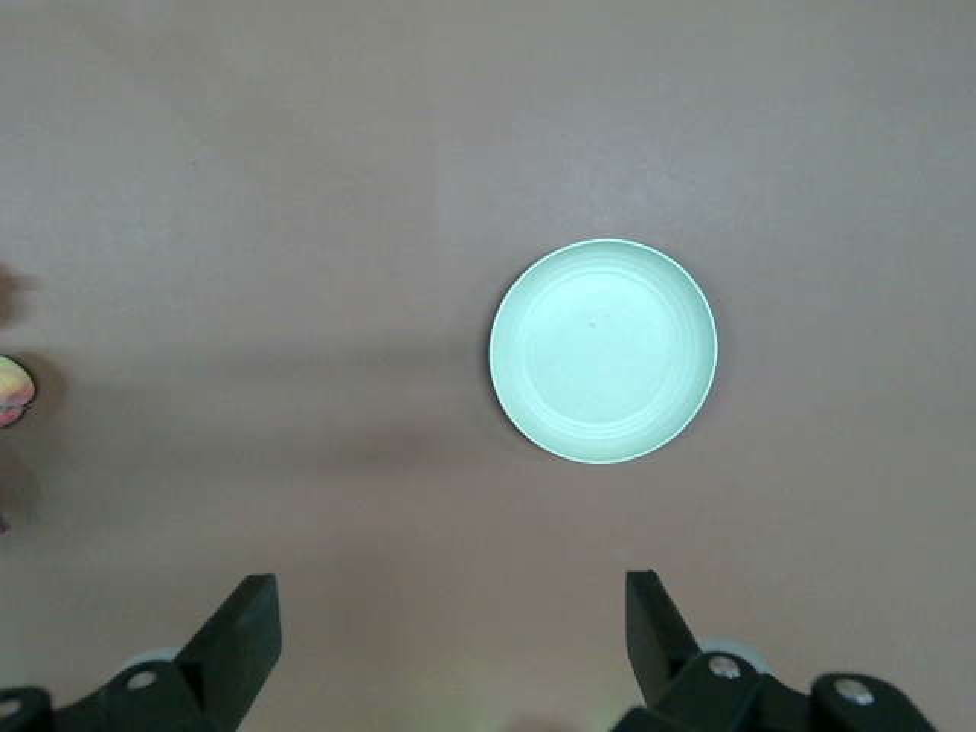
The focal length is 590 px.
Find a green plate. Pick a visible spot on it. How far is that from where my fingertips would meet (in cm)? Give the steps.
Where the fingertips would meet: at (452, 583), depth: about 16.4 cm
Green plate: at (603, 349), depth: about 59.5 cm
Ahead = object depth - fingertip depth = 59.5 - 16.4 = 43.1 cm
Right of the fingertips: about 12.3 cm
Down from the fingertips: about -7.8 cm
Total distance = sqrt(ahead^2 + right^2 + down^2) = sqrt(43.1^2 + 12.3^2 + (-7.8)^2) = 45.5 cm
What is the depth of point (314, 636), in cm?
67.0
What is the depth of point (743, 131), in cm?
55.8
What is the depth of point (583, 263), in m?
0.577
